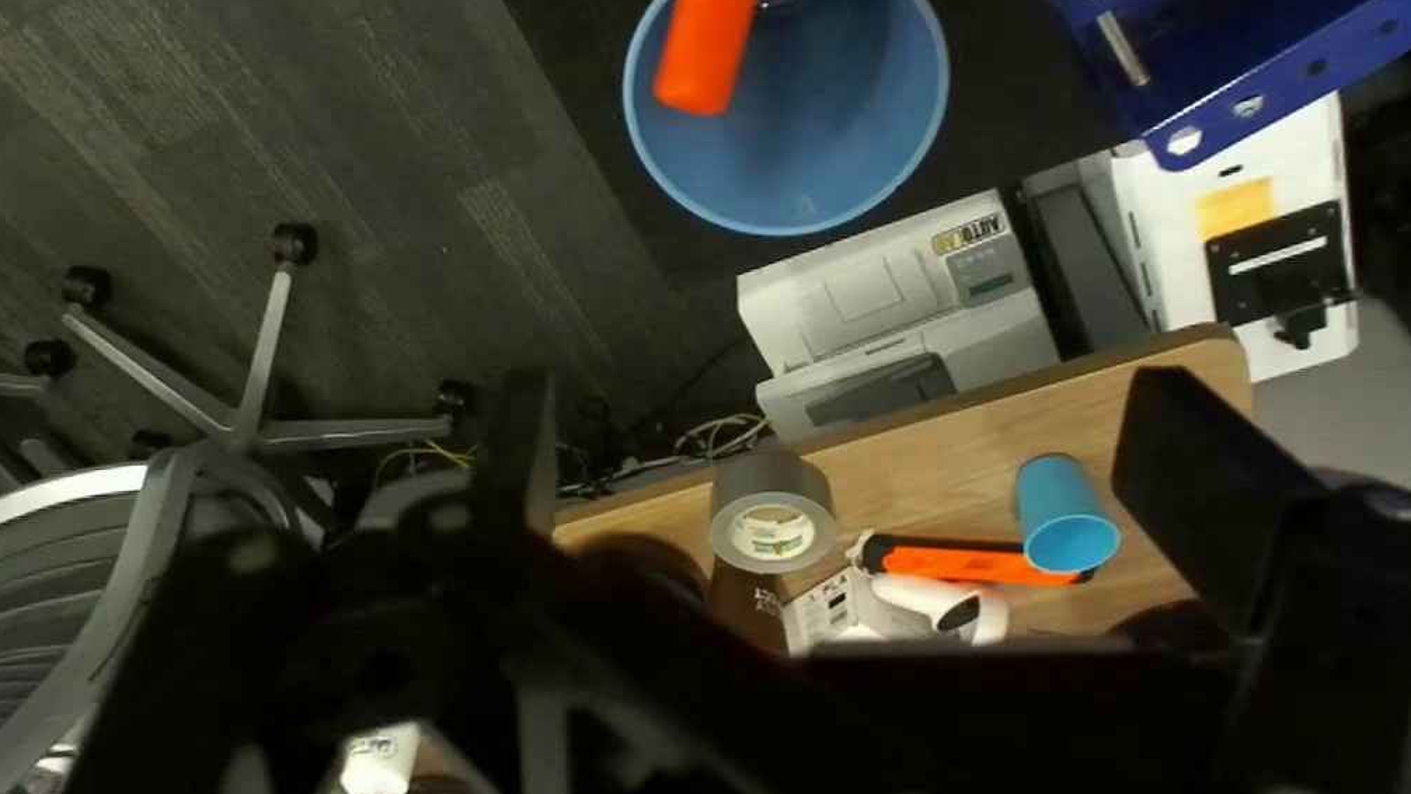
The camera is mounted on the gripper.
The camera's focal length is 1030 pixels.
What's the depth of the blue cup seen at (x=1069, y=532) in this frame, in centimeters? around 87.4 cm
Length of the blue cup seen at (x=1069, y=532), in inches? around 3.9 in
